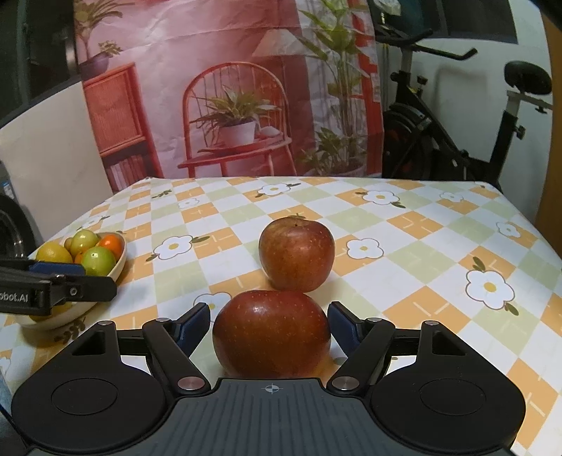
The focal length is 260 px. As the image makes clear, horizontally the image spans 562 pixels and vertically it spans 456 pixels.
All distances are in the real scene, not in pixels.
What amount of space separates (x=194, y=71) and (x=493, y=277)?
3.253 ft

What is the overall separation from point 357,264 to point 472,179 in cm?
94.7

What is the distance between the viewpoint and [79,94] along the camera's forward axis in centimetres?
82.3

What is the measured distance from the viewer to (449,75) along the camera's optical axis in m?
0.90

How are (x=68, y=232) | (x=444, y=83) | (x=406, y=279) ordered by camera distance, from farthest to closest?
(x=444, y=83), (x=68, y=232), (x=406, y=279)

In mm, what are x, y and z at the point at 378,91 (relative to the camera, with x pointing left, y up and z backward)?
(-520, 734, -1019)

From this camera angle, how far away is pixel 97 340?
0.234 ft

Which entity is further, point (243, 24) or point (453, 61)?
point (453, 61)

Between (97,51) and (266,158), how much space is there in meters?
0.81

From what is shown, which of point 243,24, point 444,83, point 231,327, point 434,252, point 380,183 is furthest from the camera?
point 444,83

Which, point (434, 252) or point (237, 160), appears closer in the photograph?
point (434, 252)

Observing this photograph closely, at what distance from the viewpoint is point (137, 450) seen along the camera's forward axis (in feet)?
0.11

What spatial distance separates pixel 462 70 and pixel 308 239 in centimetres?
141.3

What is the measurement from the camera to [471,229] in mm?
255

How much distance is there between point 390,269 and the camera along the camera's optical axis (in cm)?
22.9

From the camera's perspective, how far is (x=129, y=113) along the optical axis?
2.423 feet

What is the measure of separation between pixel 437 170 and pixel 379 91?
0.47m

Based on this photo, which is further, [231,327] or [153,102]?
[153,102]

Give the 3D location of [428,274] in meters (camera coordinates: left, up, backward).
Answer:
(-0.149, -0.027, -0.212)

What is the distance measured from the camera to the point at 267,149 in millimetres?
1003

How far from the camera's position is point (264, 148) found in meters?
0.99

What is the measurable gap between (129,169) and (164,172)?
13.4 centimetres

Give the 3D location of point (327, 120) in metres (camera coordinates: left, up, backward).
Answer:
(-0.254, 0.542, -1.028)
